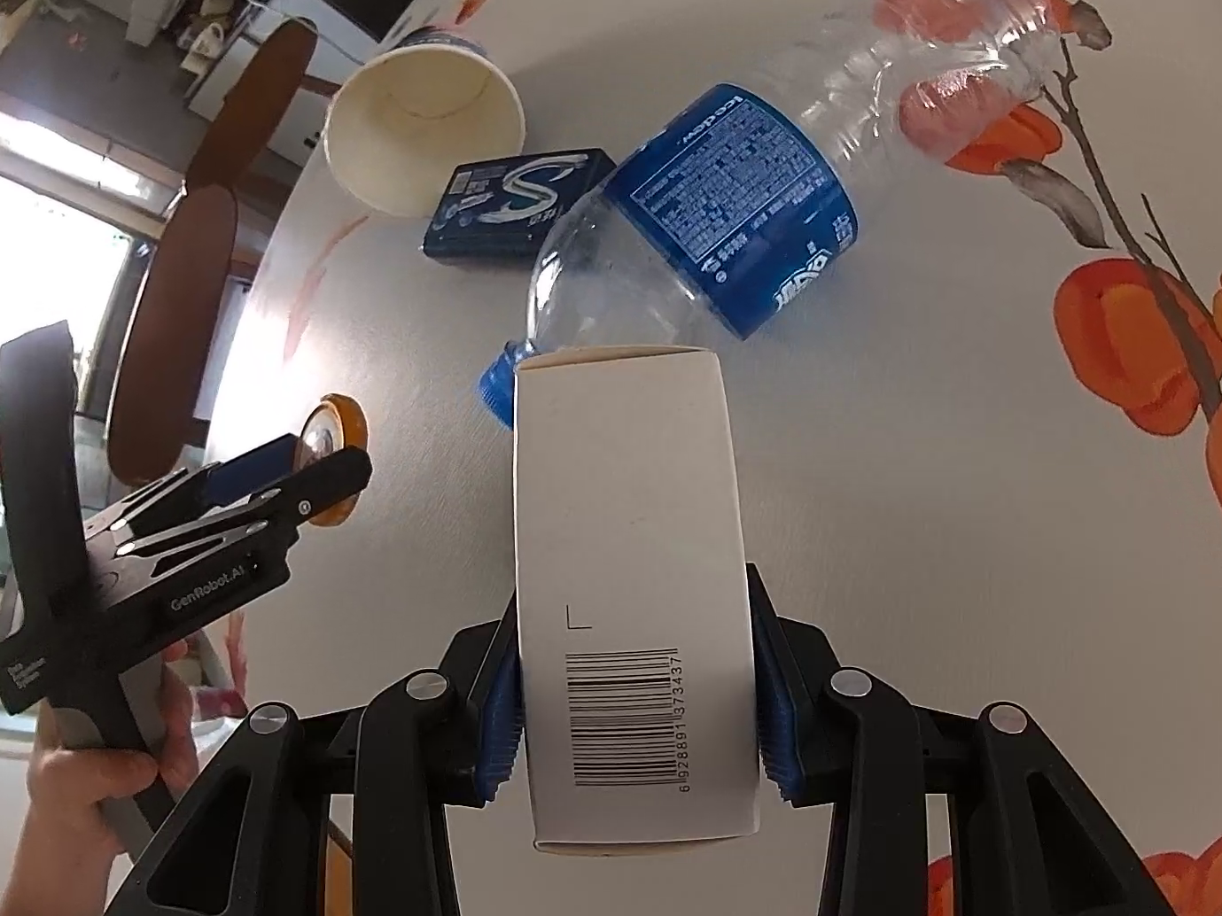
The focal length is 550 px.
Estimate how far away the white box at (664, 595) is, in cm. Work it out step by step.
Actual size ~ 4.0 cm
Endpoints: (518, 606), (746, 590)
Apparent size = sqrt((746 - 518)**2 + (606 - 590)**2) = 229 px
Distance = focal length * actual size / apparent size = 550 * 4.0 / 229 = 9.6 cm
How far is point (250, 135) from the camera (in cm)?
66.7
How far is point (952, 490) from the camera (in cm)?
13.9
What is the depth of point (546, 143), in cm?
24.3
